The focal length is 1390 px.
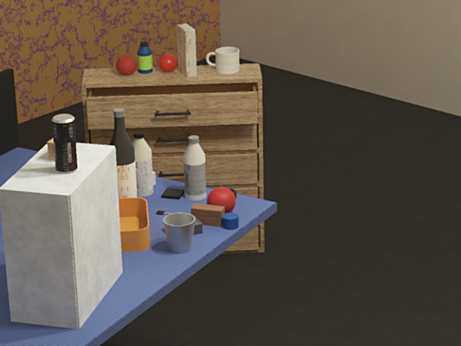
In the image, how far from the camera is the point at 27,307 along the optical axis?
3334 mm

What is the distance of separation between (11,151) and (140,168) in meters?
0.580

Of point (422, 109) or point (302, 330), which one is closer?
point (302, 330)

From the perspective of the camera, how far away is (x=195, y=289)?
16.413 feet

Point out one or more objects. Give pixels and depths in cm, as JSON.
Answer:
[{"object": "bottle", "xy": [142, 165], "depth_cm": 400.4}, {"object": "block", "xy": [208, 214], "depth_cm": 383.1}]

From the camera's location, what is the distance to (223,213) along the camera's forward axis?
3844 mm

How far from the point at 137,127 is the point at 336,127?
1.743 metres

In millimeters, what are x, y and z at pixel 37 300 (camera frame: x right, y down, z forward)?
(-461, 303, 3318)

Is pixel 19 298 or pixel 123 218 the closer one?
pixel 19 298

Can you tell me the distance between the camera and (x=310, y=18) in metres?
7.046

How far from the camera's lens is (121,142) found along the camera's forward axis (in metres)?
3.852

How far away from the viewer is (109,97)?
4.900 meters

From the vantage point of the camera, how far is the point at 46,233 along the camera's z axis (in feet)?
10.627

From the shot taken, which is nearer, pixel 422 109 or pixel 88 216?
pixel 88 216

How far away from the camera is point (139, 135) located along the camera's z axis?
3.986 meters

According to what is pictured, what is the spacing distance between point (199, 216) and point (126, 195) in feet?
0.731

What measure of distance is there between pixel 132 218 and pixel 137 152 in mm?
212

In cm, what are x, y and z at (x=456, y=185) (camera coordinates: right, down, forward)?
(94.3, 5.3, 581.9)
